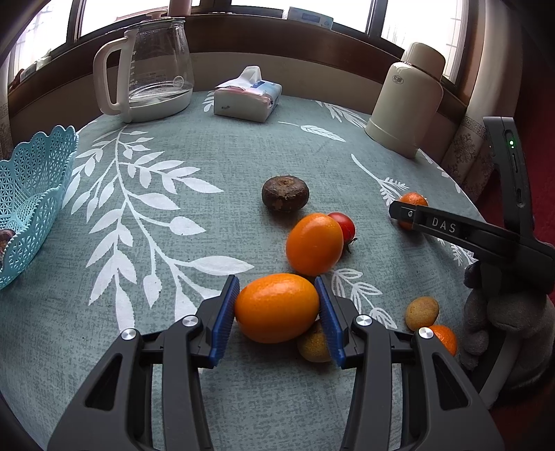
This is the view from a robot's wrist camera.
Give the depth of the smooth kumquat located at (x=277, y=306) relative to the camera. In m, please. Roughly 0.094 m
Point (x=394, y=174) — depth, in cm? Roughly 27.3 cm
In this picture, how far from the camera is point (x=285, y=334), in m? Roughly 0.096 m
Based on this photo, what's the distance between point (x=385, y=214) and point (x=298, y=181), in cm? Roughly 10.6 cm
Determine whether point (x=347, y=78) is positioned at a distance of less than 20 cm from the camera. No
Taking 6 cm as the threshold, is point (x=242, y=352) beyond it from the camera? Yes
